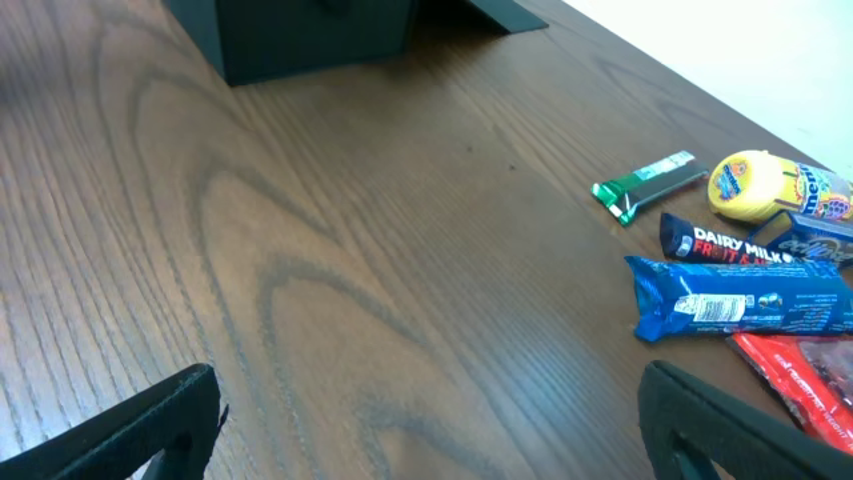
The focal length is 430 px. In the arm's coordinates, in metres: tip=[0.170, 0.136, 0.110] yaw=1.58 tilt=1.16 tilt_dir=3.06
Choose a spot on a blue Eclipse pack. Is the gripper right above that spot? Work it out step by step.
Blue Eclipse pack: pixel (775, 298)
Where the gripper would land: below the picture
Offset right in the picture ≈ 0.240 m
Offset up in the picture ≈ 0.113 m
Picture right, in the arm's axes = (cos(yaw), sin(yaw)) = (cos(1.58), sin(1.58)) = (-0.009, 1.000)
Picture up, in the arm's axes = (-sin(yaw), cos(yaw)) = (-1.000, -0.009)
Move = offset right × picture right + offset up × picture up = 0.240 × (-0.009, 1.000) + 0.113 × (-1.000, -0.009) = (-0.115, 0.239) m
Target = tip + move = (0.170, 0.136) + (-0.115, 0.239) = (0.055, 0.375) m
Distance to move = √((-0.115)² + 0.239²) = 0.265 m
Lined up (within 0.02 m)? 0.265 ≥ 0.02, so no
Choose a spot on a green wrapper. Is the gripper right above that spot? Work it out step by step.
Green wrapper: pixel (623, 194)
Where the gripper would land: below the picture
Offset right in the picture ≈ 0.178 m
Offset up in the picture ≈ 0.211 m
Picture right, in the arm's axes = (cos(yaw), sin(yaw)) = (cos(1.58), sin(1.58)) = (-0.009, 1.000)
Picture up, in the arm's axes = (-sin(yaw), cos(yaw)) = (-1.000, -0.009)
Move = offset right × picture right + offset up × picture up = 0.178 × (-0.009, 1.000) + 0.211 × (-1.000, -0.009) = (-0.213, 0.176) m
Target = tip + move = (0.170, 0.136) + (-0.213, 0.176) = (-0.043, 0.312) m
Distance to move = √((-0.213)² + 0.176²) = 0.276 m
Lined up (within 0.02 m)? 0.276 ≥ 0.02, so no
